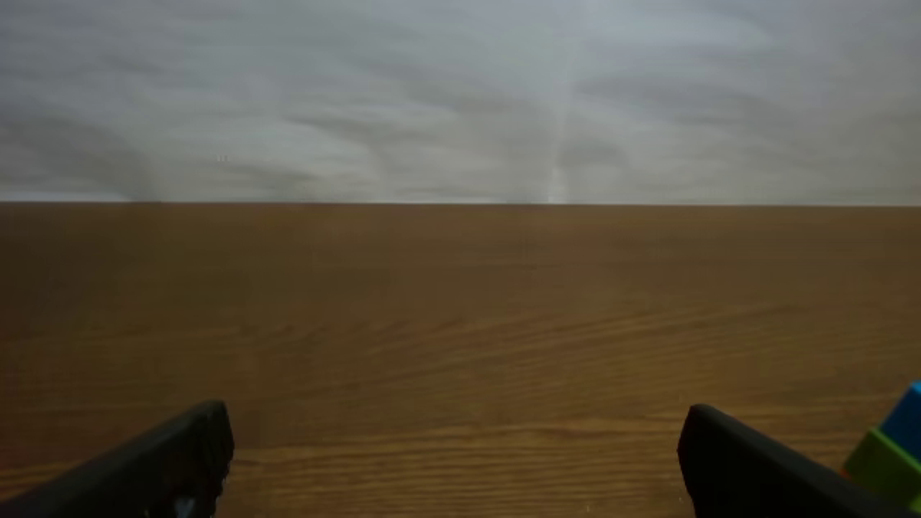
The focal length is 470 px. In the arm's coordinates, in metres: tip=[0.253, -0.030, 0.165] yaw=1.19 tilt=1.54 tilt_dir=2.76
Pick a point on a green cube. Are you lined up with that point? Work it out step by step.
Green cube: pixel (879, 464)
Going straight down, the gripper lands: below the picture
Error right in the picture ≈ 0.211 m
Error up in the picture ≈ 0.095 m
Picture right, in the arm's axes = (cos(yaw), sin(yaw)) = (cos(1.19), sin(1.19)) = (0.372, 0.928)
Picture up, in the arm's axes = (-sin(yaw), cos(yaw)) = (-0.928, 0.372)
Move = error right × picture right + error up × picture up = 0.211 × (0.372, 0.928) + 0.095 × (-0.928, 0.372) = (-0.010, 0.231) m
New position = tip + move = (0.253, -0.030) + (-0.010, 0.231) = (0.243, 0.201) m
Distance to move = √((-0.010)² + 0.231²) = 0.231 m
Lined up (within 0.02 m)? 0.231 ≥ 0.02, so no
